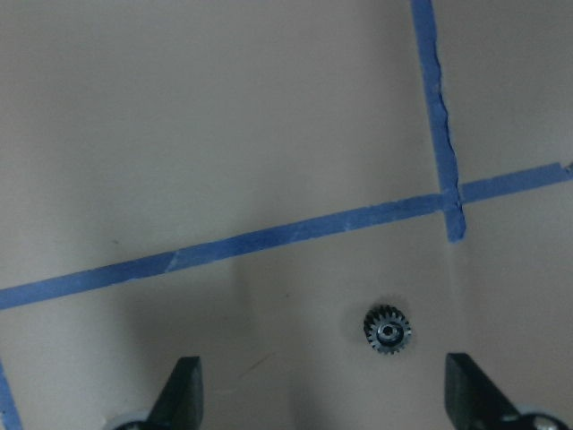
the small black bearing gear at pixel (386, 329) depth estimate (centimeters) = 21
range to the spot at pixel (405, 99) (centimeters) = 20
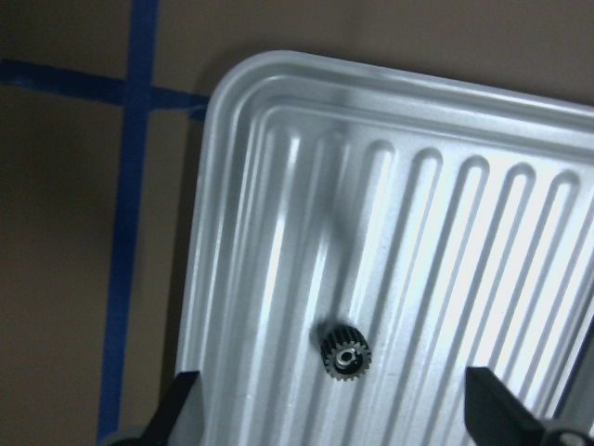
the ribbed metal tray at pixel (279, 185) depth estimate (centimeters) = 18
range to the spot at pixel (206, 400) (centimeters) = 20
